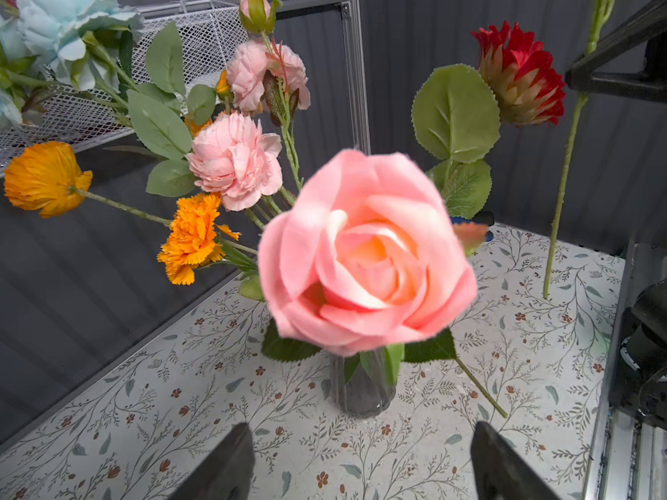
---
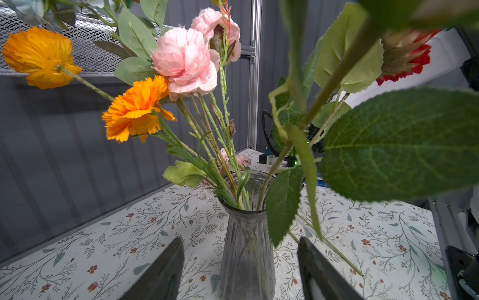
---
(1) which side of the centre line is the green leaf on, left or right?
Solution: Right
